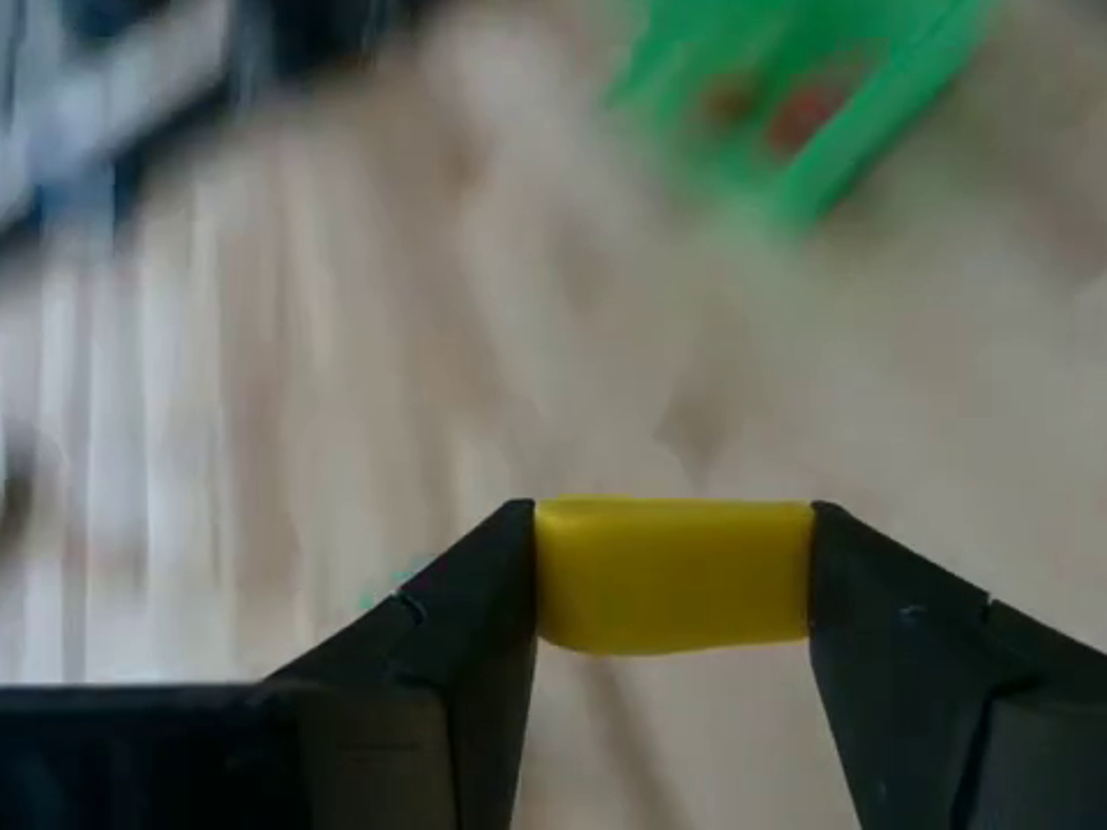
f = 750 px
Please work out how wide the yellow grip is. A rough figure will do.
19 mm
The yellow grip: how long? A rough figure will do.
34 mm
